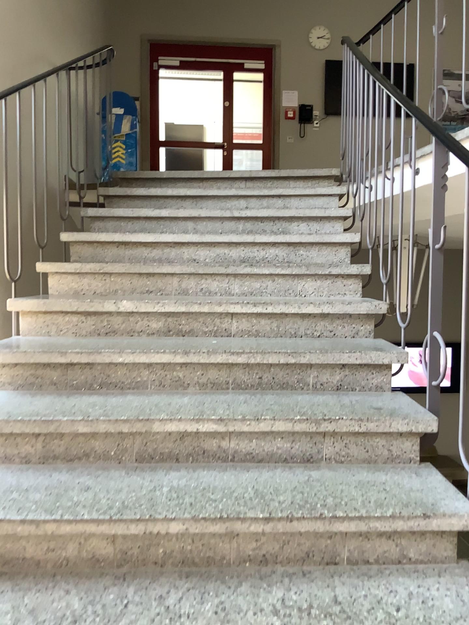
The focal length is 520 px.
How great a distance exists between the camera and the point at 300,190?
331cm

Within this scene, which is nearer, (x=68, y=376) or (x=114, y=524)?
(x=114, y=524)

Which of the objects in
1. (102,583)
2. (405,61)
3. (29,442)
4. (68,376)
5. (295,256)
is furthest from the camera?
(405,61)

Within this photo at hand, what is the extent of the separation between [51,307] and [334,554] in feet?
4.95

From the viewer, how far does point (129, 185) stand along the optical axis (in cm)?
355

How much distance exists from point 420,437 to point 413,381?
0.62 feet

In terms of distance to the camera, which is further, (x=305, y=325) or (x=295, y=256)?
(x=295, y=256)

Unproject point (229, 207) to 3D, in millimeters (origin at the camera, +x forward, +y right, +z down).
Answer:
(3158, -24, -597)

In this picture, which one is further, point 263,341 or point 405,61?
point 405,61

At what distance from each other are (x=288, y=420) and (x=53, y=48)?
3439 mm

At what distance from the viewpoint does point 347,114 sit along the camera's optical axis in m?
2.98

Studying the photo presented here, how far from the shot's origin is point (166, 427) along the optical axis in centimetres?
164

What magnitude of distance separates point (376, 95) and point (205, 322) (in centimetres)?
156

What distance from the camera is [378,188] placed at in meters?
2.36

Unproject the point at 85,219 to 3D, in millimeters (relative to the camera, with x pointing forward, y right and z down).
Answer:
(3094, -881, -512)

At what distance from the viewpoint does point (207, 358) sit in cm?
197

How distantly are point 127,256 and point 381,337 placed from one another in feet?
4.72

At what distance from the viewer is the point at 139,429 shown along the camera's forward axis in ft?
5.40

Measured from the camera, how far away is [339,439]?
5.43 ft

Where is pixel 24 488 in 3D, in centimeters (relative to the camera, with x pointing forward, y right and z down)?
(149, -60, 52)

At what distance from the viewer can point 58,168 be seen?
383cm

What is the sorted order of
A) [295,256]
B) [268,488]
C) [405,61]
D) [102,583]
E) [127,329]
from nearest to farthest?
[102,583] < [268,488] < [127,329] < [295,256] < [405,61]

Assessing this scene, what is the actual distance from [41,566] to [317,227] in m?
2.17
